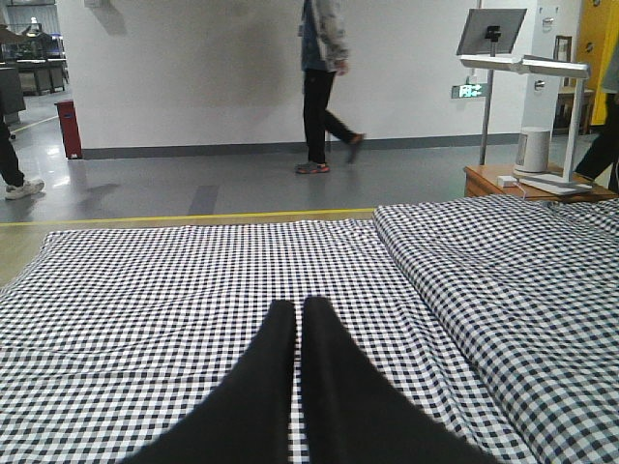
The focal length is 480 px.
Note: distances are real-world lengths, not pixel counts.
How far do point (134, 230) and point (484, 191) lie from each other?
1.38 metres

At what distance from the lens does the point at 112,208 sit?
3.38m

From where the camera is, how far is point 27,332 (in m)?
0.98

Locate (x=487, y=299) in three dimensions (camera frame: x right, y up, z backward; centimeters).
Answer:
(36.1, -16.7, -91.7)

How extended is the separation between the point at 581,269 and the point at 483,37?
154.7cm

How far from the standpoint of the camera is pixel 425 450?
0.194ft

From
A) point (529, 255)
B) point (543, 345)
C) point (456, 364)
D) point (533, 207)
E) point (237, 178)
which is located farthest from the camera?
point (237, 178)

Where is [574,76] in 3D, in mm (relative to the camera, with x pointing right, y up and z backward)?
(872, 428, -1527)

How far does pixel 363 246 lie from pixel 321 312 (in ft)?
4.09

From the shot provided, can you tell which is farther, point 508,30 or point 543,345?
point 508,30

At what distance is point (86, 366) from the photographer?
0.87 m

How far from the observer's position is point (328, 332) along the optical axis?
97 mm

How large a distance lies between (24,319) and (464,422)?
0.89 meters

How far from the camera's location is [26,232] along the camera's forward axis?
2.95m

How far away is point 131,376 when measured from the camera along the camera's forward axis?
0.84m

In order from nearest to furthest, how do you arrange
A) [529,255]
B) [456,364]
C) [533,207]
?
[456,364] < [529,255] < [533,207]

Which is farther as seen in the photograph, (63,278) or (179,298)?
(63,278)

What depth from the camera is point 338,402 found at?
2.88 inches

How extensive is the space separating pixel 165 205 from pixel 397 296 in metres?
2.59

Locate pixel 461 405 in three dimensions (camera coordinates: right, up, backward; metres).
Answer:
(0.257, -0.305, -0.759)

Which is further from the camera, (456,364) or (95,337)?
(95,337)

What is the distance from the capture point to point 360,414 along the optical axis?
6.9cm

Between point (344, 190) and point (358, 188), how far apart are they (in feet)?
0.44
